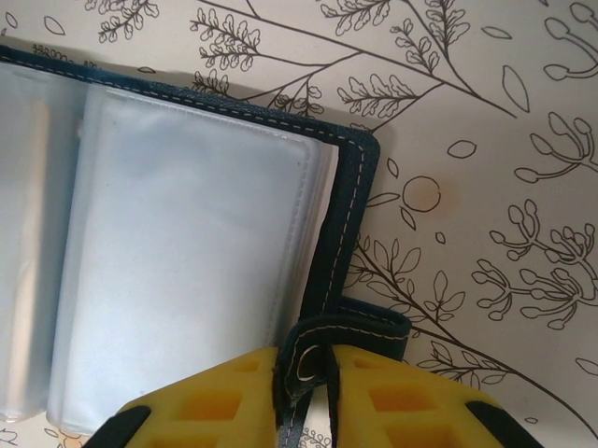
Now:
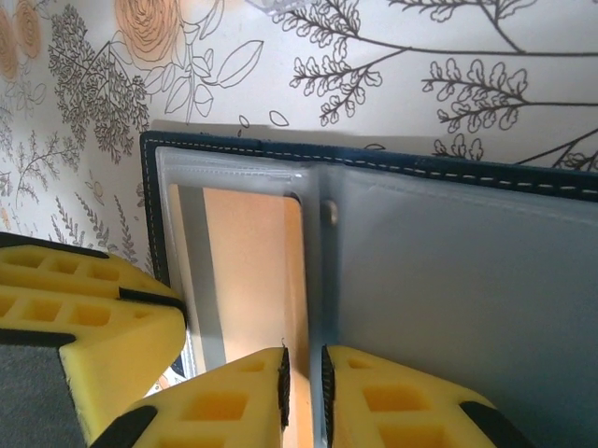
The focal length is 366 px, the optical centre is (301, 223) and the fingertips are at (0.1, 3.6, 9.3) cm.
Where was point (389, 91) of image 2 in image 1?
[163, 23]
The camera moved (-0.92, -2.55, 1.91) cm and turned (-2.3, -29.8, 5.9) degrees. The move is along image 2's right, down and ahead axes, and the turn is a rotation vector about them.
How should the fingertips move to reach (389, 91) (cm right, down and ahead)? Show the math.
Match in image 1: (163, 23)
Lens distortion: small
Corrected for the turn = (163, 23) rotated by (2.3, 29.8, -5.9) degrees = (339, 22)
Parallax in y = 22 - 91 = -69 px
Pixels from centre = 22 - 223 = -201 px
Depth = (focal length · move down - pixels from centre · move ahead) / parallax = (366 · (-2.55) - (-201) · 1.91) / (-69) = (-933.3 - (-383.91)) / (-69) = -549.39 / (-69) = 8.0 cm
Right of the camera = (x - centre x) · depth / focal length = (389 - 301) · 8.0 / 366 = 1.9 cm
Down from the camera = (y - centre y) · depth / focal length = (91 - 223) · 8.0 / 366 = -2.9 cm
Offset = (right, down, depth) - fingertips = (1.9, -2.9, 8.0) - (0.1, 3.6, 9.3) = (1.8, -6.5, -1.3) cm
Between the fingers? no
